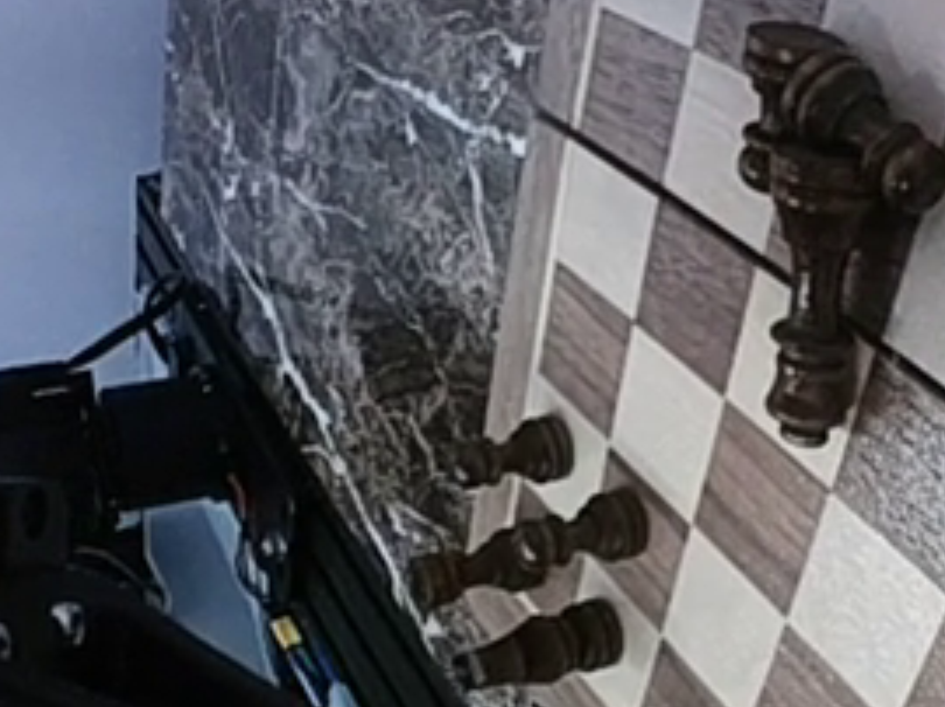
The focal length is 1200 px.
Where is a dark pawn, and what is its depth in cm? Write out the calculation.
Position in the image: (579, 638)
Edge pixels: (459, 678), (618, 625)
Span in pixels = sqrt((618 - 459)^2 + (678 - 625)^2) = 168 px
Physical span: about 3.8 cm
Distance = focal length * physical span / span in pixels = 1200 * 3.8 / 168 = 27.1 cm
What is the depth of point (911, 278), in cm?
17.5
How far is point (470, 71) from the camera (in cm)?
33.3
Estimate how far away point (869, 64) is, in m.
0.17
